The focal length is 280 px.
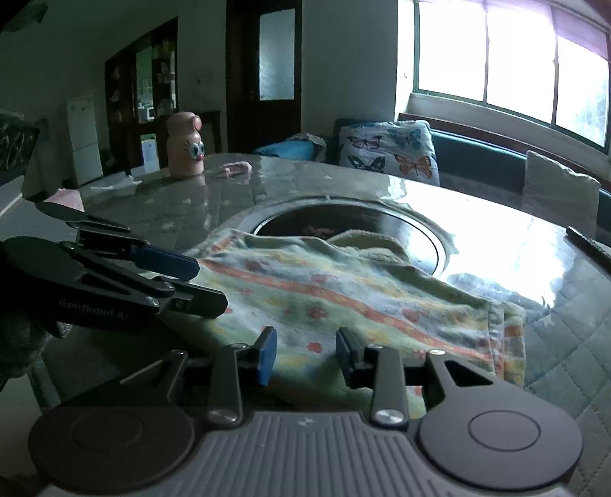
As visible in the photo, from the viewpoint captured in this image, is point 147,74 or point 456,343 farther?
point 147,74

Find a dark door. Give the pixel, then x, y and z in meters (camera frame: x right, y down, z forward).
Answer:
(267,77), at (-0.399, -1.968, 2.494)

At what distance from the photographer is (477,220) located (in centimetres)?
42.5

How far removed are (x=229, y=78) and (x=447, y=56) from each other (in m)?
2.175

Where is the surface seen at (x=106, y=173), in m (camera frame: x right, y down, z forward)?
(-3.491, -1.605, 3.911)

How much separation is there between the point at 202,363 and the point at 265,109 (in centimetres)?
297.3

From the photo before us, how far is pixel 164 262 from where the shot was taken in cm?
18.9

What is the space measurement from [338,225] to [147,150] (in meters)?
4.660

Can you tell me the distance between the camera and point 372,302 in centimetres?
20.8

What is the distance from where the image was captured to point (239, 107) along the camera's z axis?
8.564 feet

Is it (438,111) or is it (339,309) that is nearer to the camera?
(339,309)

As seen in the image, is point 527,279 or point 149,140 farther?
point 149,140

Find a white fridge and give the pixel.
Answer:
(86, 145)

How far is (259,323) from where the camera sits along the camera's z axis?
7.66 inches

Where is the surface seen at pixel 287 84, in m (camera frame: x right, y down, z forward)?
(-0.176, -1.821, 2.451)

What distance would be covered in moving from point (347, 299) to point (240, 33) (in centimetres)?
317.3

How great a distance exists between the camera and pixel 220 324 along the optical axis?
19.0 centimetres

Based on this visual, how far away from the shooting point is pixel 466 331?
191mm

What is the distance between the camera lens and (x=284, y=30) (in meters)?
2.132
